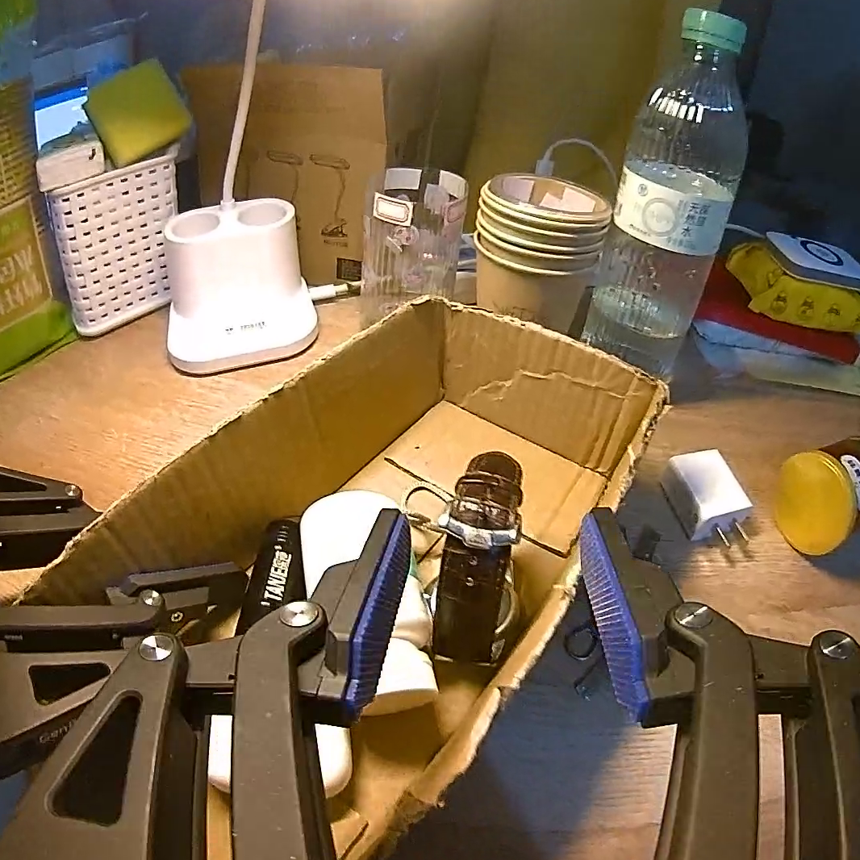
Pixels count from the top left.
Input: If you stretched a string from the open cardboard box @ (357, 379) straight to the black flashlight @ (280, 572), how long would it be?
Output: 9.2 centimetres
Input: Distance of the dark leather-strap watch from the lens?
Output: 14.3 centimetres
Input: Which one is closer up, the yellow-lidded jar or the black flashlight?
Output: the black flashlight
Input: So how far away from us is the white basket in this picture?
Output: 24.8 centimetres
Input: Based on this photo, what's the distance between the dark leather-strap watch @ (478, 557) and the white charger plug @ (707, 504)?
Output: 13.6 centimetres
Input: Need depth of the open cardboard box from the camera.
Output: 21.7 centimetres
